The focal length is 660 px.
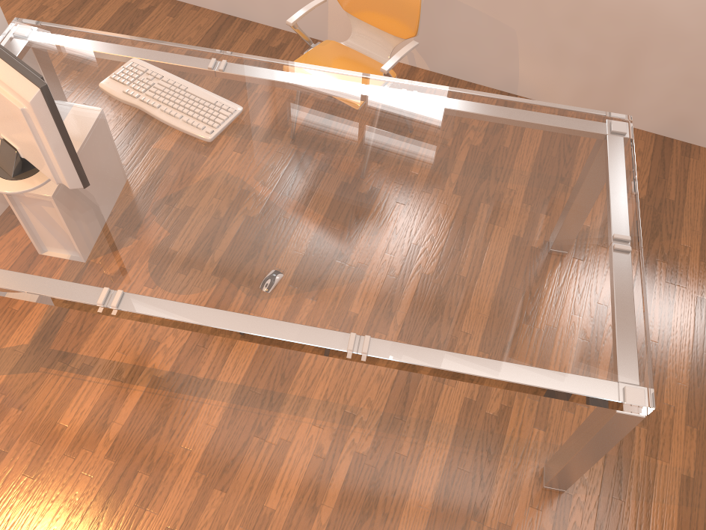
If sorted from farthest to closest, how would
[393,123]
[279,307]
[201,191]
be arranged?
1. [393,123]
2. [201,191]
3. [279,307]

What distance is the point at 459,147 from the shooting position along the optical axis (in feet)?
7.09

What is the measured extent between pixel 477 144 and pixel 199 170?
898mm

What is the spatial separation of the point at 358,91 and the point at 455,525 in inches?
59.2

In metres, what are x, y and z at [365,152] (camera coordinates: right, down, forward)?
(0.04, -0.36, 2.13)

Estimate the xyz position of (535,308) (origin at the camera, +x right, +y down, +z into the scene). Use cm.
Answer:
(50, 12, 182)

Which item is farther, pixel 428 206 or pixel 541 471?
pixel 541 471

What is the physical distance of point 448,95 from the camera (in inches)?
90.6

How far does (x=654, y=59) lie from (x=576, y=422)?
1.72m

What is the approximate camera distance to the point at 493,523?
222 centimetres

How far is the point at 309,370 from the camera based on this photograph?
2.51 metres

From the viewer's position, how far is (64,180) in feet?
6.22

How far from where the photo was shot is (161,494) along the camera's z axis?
2228 millimetres

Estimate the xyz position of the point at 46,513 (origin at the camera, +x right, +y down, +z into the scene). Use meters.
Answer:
(-1.00, 0.82, 2.18)

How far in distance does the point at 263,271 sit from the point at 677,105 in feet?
7.73

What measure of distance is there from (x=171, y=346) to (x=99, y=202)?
29.9 inches

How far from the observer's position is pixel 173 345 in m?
2.54

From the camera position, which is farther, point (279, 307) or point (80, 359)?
point (80, 359)

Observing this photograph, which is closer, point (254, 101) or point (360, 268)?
point (360, 268)

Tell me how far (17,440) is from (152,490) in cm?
52

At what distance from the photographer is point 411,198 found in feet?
6.66

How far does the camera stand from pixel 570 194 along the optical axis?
2.07m

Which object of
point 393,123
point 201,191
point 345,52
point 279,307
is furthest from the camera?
point 345,52
